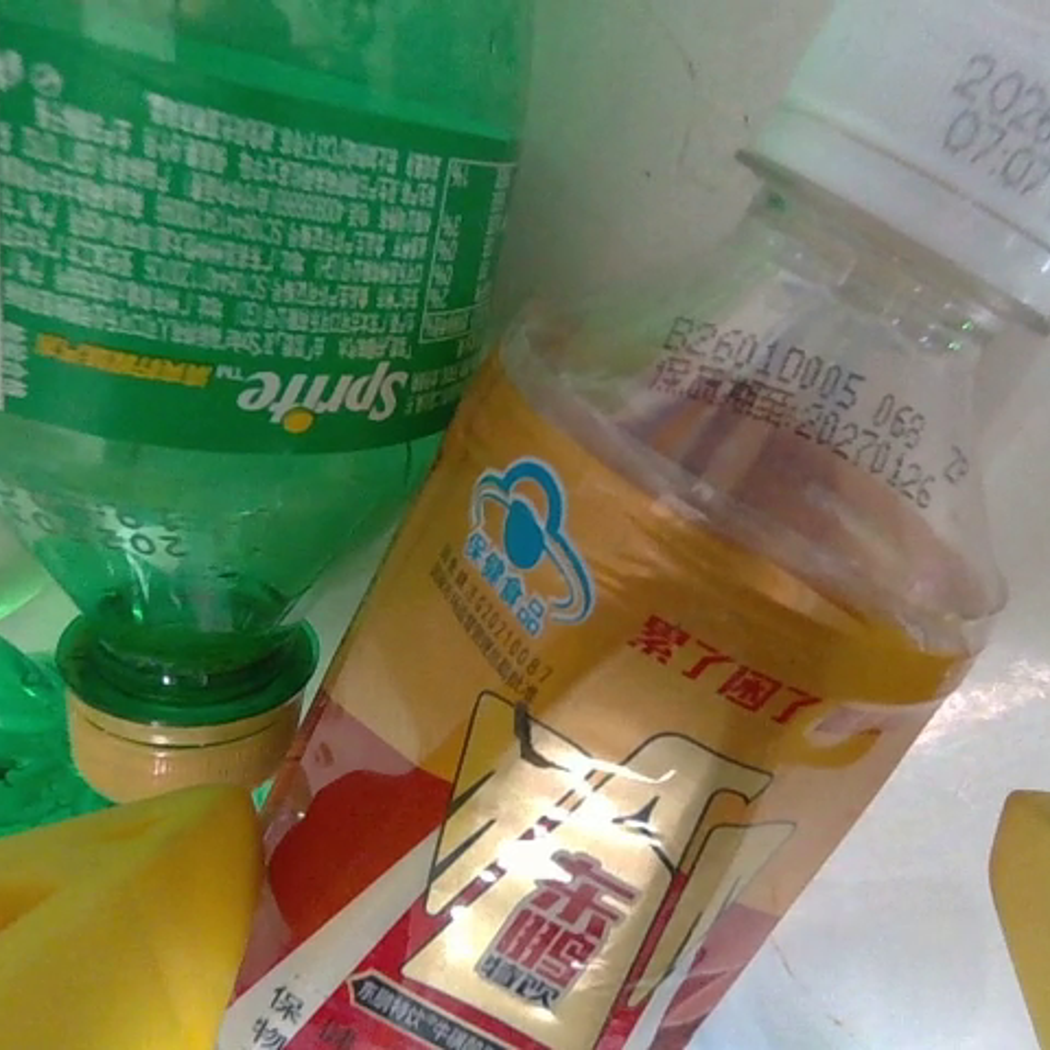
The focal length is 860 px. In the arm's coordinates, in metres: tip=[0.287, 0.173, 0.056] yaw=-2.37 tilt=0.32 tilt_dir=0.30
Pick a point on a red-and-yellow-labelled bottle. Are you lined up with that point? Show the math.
Red-and-yellow-labelled bottle: pixel (580, 720)
Going straight down, the gripper lands at: (629, 832)
Gap right in the picture ≈ 0.000 m
Gap up in the picture ≈ 0.023 m
Picture right, in the arm's axes = (cos(yaw), sin(yaw)) = (cos(-2.37), sin(-2.37)) = (-0.717, -0.697)
Picture up, in the arm's axes = (-sin(yaw), cos(yaw)) = (0.697, -0.717)
Move = gap right · picture right + gap up · picture up = 0.000 · (-0.717, -0.697) + 0.023 · (0.697, -0.717) = (0.016, -0.016) m
Goal = tip + move = (0.287, 0.173) + (0.016, -0.016) = (0.303, 0.157) m
Distance to move = √(0.016² + (-0.016)²) = 0.023 m
Lined up (within 0.02 m)? 0.023 ≥ 0.02, so no
